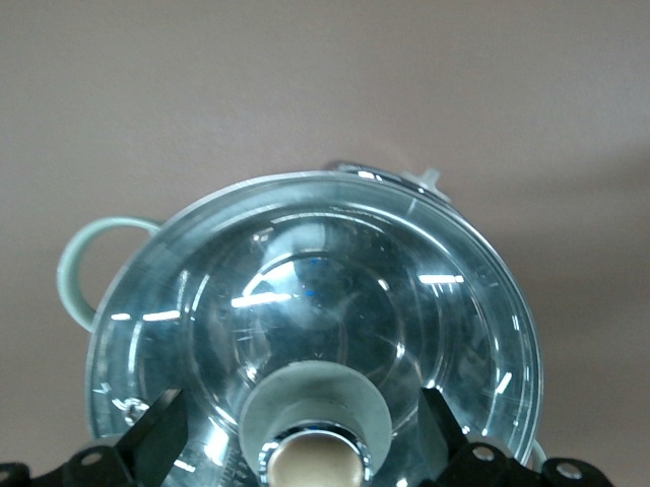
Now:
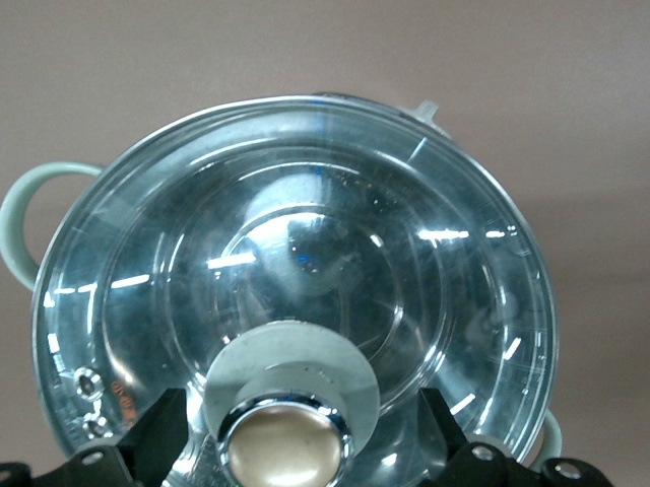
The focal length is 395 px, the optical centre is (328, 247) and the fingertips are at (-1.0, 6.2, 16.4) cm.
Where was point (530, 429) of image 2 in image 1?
[521, 456]
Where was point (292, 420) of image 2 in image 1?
[322, 446]
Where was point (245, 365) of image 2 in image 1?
[279, 399]
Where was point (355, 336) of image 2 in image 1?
[360, 368]
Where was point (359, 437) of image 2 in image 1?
[375, 461]
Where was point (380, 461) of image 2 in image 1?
[391, 485]
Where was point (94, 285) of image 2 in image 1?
[141, 325]
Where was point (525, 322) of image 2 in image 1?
[515, 358]
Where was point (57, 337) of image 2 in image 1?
[107, 369]
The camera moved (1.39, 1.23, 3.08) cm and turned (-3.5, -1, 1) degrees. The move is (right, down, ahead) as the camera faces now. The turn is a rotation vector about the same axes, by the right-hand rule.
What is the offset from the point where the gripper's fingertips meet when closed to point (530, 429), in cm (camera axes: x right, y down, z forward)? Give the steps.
Match in image 1: (521, 456)
Lens distortion: small
Without the rotation = (521, 456) rotated by (3.5, 1, -1) degrees = (527, 424)
Parallax in y = 424 − 429 = -5 px, too small to triangulate
Depth ≈ 18.8 cm
Right of the camera ≈ 9.8 cm
Down from the camera ≈ 8.8 cm
From the fingertips = (right, down, depth) − fingertips = (9.8, 8.8, 18.8) − (-1.0, 6.2, 16.4) = (10.8, 2.6, 2.4) cm
Between the fingers? no
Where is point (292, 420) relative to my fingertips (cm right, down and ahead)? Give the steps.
Match in image 1: (322, 446)
Lens distortion: small
Without the rotation = (322, 446) rotated by (3.5, 1, -1) degrees = (332, 417)
Parallax in x = 332 − 292 = 40 px
Pixels from centre = 332 − 328 = 4 px
Depth = (focal length × move right − pixels from centre × move ahead) / parallax = (395 × 1.39 − 4 × 3.08) / 40 = (549.05 − 12.32) / 40 = 536.73 / 40 = 13.4 cm
Right of the camera = (x − centre x) × depth / focal length = (292 − 328) × 13.4 / 395 = -1.2 cm
Down from the camera = (y − centre y) × depth / focal length = (420 − 247) × 13.4 / 395 = 5.9 cm
From the fingertips = (right, down, depth) − fingertips = (-1.2, 5.9, 13.4) − (-1.0, 6.2, 16.4) = (-0.2, -0.3, -3.0) cm
Between the fingers? maybe
